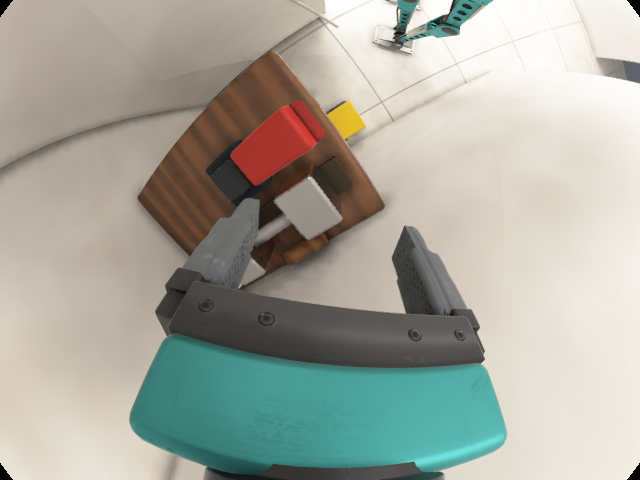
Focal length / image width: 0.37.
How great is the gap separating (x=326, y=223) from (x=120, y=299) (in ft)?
1.491

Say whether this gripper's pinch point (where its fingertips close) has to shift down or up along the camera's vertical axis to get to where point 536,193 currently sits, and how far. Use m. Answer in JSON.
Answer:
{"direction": "up", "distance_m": 0.063}

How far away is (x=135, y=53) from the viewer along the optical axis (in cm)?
30.2

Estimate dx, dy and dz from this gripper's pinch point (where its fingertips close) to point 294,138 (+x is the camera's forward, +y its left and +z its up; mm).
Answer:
(139, 41, 129)

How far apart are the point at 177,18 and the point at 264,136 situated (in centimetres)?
45.3

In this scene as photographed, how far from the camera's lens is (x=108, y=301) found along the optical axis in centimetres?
32.6

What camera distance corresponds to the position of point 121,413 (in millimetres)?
229

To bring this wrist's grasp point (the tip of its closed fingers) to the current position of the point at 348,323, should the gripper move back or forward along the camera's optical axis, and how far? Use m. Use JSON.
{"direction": "back", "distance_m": 0.090}

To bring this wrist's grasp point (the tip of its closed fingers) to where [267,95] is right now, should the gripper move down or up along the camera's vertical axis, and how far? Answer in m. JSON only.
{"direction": "up", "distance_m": 0.262}

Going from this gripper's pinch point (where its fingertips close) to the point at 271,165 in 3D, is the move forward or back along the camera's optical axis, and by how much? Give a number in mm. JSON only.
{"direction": "forward", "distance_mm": 181}

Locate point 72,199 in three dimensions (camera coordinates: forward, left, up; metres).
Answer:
(0.310, 0.556, 0.091)

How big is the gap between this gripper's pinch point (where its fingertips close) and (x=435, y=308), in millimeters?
85

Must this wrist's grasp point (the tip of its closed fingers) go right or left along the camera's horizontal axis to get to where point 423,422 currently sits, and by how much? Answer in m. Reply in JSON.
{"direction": "right", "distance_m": 0.017}

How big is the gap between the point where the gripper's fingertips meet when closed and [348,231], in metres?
0.365

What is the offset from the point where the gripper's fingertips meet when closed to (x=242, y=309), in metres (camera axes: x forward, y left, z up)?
(-0.093, 0.028, -0.025)

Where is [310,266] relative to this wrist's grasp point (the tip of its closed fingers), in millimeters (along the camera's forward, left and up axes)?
(348, 27, -63)

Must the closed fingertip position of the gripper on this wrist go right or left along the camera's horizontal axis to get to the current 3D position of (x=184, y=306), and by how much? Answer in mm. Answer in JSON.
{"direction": "left", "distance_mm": 44}

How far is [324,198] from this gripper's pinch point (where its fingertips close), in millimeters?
232

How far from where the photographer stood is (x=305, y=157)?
0.437 meters

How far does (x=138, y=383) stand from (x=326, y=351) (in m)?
0.495
